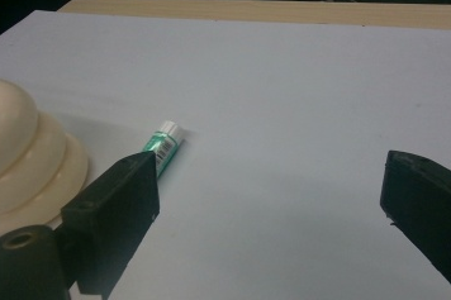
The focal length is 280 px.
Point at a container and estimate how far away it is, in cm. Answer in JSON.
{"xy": [14, 161], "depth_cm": 19.2}
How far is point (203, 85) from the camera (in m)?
0.31
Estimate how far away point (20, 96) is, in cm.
20.7
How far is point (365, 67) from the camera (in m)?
0.28
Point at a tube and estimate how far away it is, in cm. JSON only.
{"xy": [166, 143], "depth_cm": 24.4}
